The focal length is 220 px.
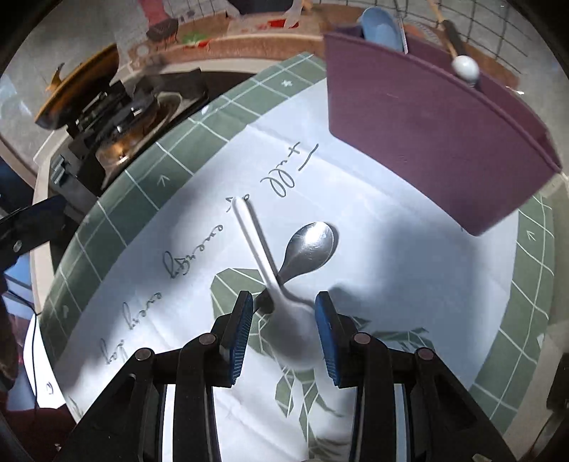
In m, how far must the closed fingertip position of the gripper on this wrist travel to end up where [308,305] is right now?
0.02

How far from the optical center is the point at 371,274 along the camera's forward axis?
0.14 meters

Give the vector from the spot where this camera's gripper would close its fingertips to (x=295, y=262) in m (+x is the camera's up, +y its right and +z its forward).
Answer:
(0.023, 0.007, 0.017)

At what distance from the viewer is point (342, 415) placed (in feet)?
0.33

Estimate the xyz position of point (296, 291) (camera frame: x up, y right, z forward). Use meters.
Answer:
(-0.032, 0.008, 0.139)

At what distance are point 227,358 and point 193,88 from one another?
1.026ft

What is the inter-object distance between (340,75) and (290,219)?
11.9cm

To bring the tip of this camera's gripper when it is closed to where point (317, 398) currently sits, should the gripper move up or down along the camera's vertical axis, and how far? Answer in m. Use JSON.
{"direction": "down", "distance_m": 0.061}

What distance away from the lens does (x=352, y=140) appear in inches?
6.86

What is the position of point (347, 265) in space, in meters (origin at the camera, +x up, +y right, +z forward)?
(-0.016, 0.042, 0.141)

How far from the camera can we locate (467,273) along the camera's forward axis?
12.4cm

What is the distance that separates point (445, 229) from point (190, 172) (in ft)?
0.76

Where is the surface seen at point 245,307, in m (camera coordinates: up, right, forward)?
(-0.034, -0.020, 0.108)

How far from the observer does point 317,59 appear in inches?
9.60

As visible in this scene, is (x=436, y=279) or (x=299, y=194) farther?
(x=299, y=194)

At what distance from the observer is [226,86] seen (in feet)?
0.84

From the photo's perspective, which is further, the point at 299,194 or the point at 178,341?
the point at 299,194

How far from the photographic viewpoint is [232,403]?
0.11 metres

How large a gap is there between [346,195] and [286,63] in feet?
0.78

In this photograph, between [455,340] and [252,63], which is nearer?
[455,340]

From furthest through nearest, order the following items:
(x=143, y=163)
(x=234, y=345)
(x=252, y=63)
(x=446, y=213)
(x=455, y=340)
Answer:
1. (x=252, y=63)
2. (x=143, y=163)
3. (x=446, y=213)
4. (x=455, y=340)
5. (x=234, y=345)

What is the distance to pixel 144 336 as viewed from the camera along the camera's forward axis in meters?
0.13

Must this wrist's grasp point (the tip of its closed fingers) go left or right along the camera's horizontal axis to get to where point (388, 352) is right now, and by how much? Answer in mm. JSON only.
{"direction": "right", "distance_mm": 38}

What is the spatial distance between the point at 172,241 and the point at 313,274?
11.6 centimetres

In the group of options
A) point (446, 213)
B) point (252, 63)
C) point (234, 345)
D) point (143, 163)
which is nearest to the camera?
point (234, 345)

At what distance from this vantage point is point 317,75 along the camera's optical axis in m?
0.24

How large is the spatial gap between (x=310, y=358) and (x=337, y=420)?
0.05 m
